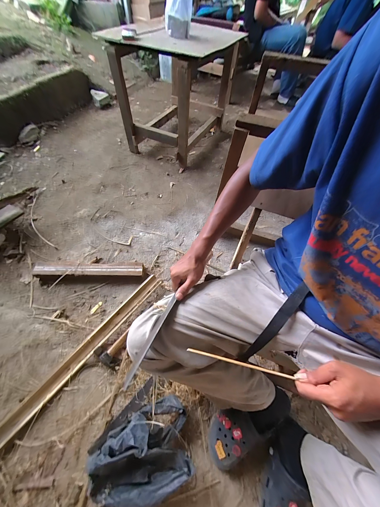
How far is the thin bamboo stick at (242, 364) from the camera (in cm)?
32.0
